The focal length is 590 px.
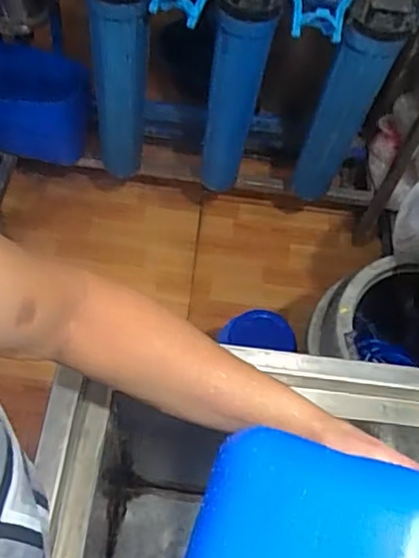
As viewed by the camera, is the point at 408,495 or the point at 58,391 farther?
the point at 58,391

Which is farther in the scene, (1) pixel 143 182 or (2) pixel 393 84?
(1) pixel 143 182

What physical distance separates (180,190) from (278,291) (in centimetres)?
48.1

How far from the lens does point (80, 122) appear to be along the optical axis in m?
1.52

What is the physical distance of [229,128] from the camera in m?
1.40

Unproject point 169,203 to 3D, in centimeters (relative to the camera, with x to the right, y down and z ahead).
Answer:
(-13.7, -25.5, 197.0)

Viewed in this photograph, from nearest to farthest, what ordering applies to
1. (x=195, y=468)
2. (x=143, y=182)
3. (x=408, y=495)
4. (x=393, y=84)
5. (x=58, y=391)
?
(x=408, y=495) < (x=58, y=391) < (x=195, y=468) < (x=393, y=84) < (x=143, y=182)

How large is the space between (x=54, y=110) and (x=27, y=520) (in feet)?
4.34

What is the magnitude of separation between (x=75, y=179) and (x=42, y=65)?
521mm

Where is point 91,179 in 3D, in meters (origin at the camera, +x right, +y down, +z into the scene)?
(-0.403, -0.337, 1.970)

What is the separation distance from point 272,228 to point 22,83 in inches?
35.95

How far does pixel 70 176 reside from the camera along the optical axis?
1.97 metres

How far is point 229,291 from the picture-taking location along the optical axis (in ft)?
6.07

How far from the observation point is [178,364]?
456 mm

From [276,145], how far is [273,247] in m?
0.32

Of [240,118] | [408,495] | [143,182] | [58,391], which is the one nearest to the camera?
[408,495]

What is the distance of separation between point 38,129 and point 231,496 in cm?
134.0

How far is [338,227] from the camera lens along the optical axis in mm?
1953

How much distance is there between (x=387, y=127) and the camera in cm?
167.8

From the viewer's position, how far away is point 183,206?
77.28 inches

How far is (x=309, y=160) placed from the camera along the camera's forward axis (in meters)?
1.53

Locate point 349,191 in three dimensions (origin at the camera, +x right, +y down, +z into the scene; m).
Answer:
(0.442, -0.276, 1.859)
